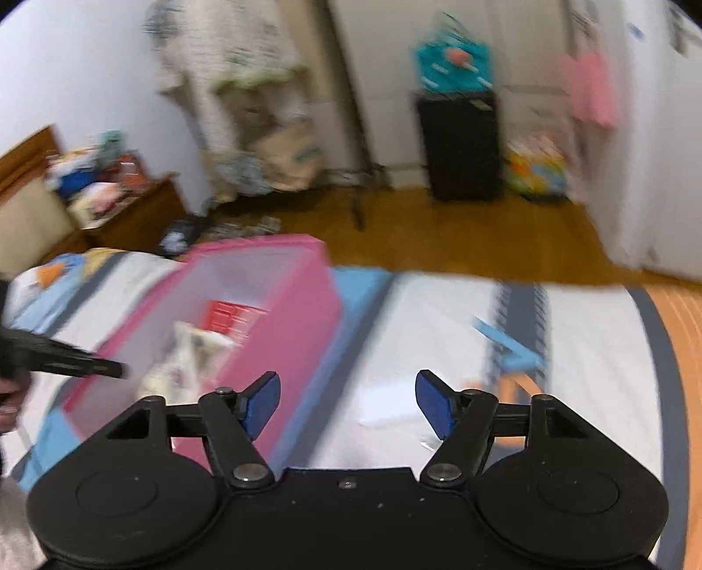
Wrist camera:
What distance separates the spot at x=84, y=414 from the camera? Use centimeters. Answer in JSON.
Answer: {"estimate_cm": 26.9}
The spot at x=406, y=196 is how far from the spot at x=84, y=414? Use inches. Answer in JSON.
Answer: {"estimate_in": 63.4}
